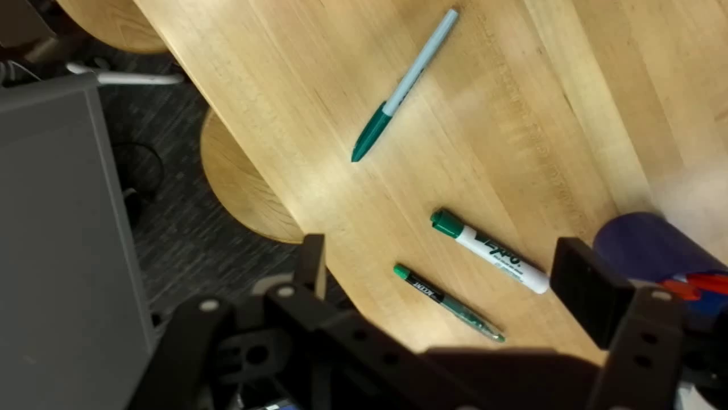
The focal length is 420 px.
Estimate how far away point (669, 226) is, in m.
0.323
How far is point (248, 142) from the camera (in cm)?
38.7
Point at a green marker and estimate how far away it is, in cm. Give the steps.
Position in the image: (458, 309)
Endpoints: (394, 266), (504, 341)
Size in the image = sqrt((504 - 394)^2 + (341 - 266)^2) = 133 px
Physical size ≈ 13.7 cm
Depth = focal length * physical size / size in the image = 420 * 13.7 / 133 = 43.3 cm
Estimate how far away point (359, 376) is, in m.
0.081
